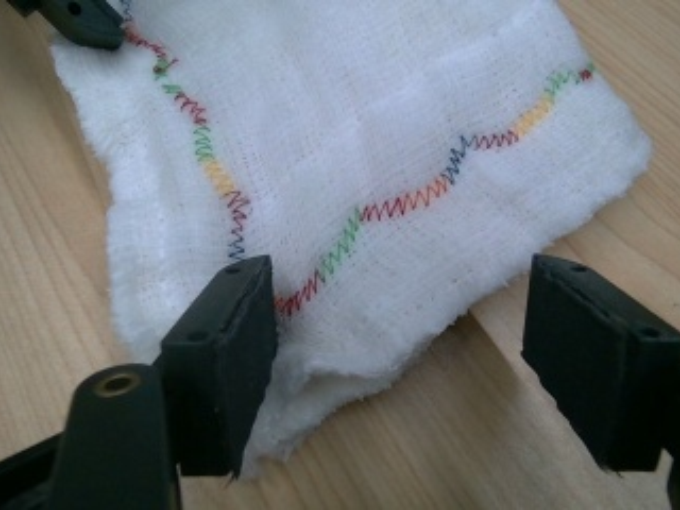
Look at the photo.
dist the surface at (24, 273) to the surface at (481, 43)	12.9 cm
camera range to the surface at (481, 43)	11.3 cm
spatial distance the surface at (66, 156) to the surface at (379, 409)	11.2 cm
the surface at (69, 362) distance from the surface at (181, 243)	4.6 cm
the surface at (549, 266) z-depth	8.3 cm
